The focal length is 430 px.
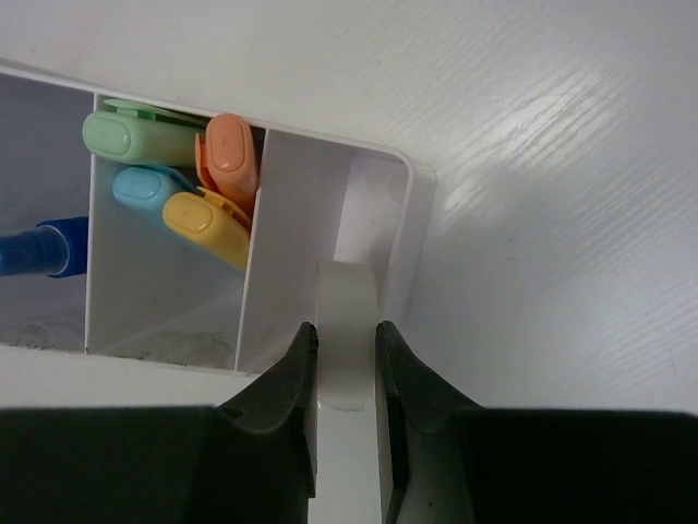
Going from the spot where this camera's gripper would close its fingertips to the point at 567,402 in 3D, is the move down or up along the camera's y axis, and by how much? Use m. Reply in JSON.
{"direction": "down", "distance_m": 0.046}

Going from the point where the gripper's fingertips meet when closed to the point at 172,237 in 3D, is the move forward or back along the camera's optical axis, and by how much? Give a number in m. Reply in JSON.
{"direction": "forward", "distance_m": 0.025}

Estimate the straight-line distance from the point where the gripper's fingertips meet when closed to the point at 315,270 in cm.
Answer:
6.7

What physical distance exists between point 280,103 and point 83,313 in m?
0.143

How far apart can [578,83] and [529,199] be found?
54 mm

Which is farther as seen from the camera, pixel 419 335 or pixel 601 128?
pixel 419 335

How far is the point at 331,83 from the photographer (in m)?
0.224

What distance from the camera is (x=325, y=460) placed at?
0.265m

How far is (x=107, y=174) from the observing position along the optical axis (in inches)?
5.60

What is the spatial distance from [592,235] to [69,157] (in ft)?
0.752

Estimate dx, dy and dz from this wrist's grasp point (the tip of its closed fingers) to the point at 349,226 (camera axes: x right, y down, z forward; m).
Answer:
(-0.001, -0.044, 0.080)

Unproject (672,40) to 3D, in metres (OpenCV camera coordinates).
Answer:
(0.132, -0.093, 0.176)

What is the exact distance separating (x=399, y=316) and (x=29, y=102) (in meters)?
0.180

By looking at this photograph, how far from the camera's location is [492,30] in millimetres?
196

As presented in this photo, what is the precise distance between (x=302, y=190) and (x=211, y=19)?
138mm

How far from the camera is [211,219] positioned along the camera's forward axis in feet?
0.436

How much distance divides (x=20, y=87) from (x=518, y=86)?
7.71 inches

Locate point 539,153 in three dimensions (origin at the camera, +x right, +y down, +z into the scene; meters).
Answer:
(0.086, -0.052, 0.199)

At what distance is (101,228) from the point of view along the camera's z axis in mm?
147

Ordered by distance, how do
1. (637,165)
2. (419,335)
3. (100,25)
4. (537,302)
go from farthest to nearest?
(100,25) > (419,335) > (537,302) > (637,165)

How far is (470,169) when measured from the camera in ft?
0.686

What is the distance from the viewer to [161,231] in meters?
0.173

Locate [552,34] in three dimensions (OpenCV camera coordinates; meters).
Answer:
(0.088, -0.102, 0.189)

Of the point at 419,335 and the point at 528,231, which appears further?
the point at 419,335

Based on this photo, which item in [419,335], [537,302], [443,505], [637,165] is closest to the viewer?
[443,505]

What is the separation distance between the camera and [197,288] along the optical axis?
8.18 inches

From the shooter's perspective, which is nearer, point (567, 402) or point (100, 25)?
point (567, 402)
